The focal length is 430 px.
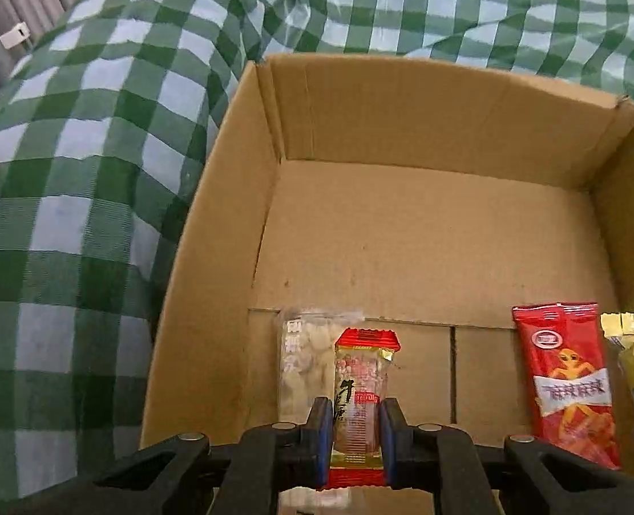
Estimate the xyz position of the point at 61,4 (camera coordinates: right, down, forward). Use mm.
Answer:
(-503, -501, 601)

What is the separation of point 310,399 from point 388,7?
43.2cm

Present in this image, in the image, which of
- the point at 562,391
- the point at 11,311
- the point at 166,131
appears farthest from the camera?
the point at 166,131

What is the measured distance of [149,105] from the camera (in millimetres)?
238

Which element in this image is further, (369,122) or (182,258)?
(369,122)

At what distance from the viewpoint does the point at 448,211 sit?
29.4 centimetres

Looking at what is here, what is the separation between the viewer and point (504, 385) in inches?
9.05

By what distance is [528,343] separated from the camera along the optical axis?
233mm

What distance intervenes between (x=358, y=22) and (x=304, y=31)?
0.067 metres

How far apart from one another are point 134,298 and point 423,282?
0.175 metres

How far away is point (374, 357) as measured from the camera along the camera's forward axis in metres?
0.156

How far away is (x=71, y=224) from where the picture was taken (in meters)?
0.184

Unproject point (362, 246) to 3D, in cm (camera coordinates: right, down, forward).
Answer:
(3.0, -0.8, 28.5)

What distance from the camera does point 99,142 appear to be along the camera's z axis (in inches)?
8.16

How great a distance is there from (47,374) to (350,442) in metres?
0.135

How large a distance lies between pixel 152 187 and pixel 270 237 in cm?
9.3

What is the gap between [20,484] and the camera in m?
0.127

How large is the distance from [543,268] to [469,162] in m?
0.096

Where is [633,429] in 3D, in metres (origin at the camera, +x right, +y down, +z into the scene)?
(0.198, 0.104, 0.195)

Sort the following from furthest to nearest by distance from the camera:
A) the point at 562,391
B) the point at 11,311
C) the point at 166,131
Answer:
the point at 166,131 > the point at 562,391 > the point at 11,311

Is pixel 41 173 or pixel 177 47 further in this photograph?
pixel 177 47

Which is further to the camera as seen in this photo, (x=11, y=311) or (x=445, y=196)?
(x=445, y=196)

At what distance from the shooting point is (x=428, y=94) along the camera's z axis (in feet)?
0.840
